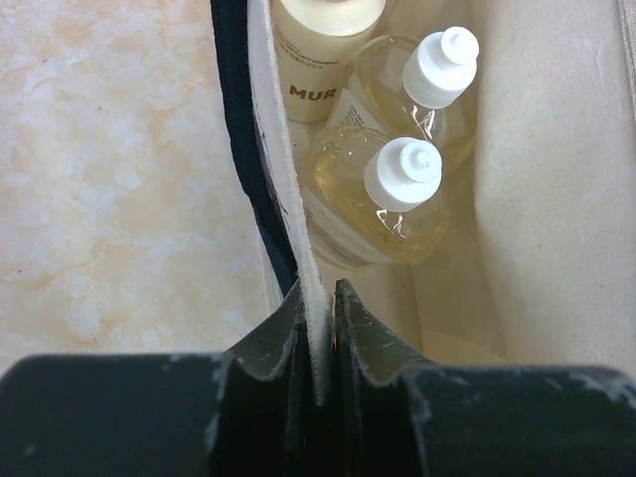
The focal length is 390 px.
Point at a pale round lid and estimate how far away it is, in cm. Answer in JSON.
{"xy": [402, 174], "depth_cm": 15.5}
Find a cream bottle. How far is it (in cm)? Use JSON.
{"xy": [319, 34], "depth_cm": 23.1}
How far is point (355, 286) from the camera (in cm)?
32.7
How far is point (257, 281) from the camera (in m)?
0.324
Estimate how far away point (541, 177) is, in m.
0.179
